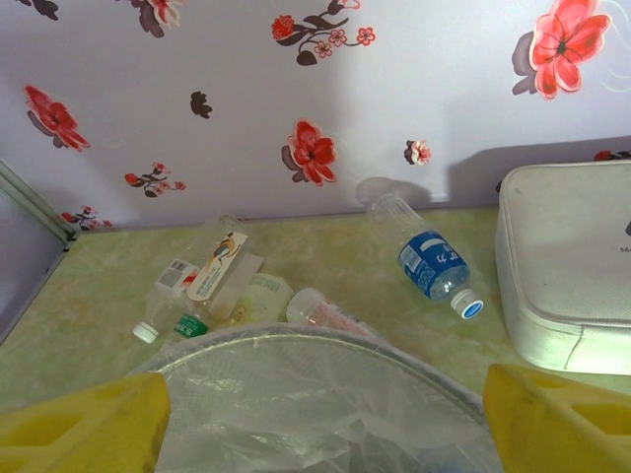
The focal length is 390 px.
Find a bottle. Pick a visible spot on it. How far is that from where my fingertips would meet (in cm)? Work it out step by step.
Where the fingertips would meet: at (325, 387), depth: about 9.3 cm
Bottle: at (428, 258), depth: about 47.0 cm
Forward = object depth - fingertip depth = 47.0 - 9.3 = 37.7 cm
Right of the fingertips: about 13.3 cm
Down from the fingertips: about -1.0 cm
Total distance = sqrt(forward^2 + right^2 + down^2) = sqrt(37.7^2 + 13.3^2 + (-1.0)^2) = 40.0 cm
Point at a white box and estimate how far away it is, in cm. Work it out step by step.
Pixel: (564, 222)
Opposite edges: (562, 165), (562, 370)
Span in pixels = 370 - 165 = 205 px
Real span: about 23.9 cm
Depth = focal length * real span / span in pixels = 390 * 23.9 / 205 = 45.5 cm
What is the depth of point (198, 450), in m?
0.229
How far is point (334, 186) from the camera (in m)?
0.626
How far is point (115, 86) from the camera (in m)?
0.551
